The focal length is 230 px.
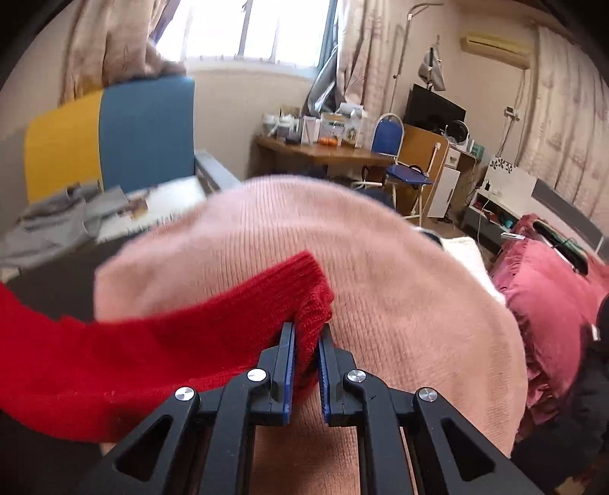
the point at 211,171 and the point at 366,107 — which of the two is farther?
the point at 366,107

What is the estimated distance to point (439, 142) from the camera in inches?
56.88

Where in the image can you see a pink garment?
[381, 289]

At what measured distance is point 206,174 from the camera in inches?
25.79

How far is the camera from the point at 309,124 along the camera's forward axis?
0.967 meters

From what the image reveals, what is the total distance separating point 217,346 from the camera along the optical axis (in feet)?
0.391

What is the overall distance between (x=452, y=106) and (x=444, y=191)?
90.7cm

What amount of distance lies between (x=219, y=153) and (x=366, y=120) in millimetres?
854

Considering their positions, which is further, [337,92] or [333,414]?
[337,92]

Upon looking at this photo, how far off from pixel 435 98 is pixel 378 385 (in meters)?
2.395

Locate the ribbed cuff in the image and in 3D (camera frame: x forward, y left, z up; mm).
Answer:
(305, 289), at (117, -1, -12)

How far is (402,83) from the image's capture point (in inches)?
52.21

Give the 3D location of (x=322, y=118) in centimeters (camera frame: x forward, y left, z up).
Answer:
(101.2, -9.5, 74.7)

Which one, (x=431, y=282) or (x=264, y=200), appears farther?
(x=264, y=200)

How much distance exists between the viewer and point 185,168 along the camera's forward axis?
0.772m

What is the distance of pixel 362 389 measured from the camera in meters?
0.065

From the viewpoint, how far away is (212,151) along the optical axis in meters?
1.080

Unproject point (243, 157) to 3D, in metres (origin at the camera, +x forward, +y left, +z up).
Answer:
(1.180, 0.338, 0.613)

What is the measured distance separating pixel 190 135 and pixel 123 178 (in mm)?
309
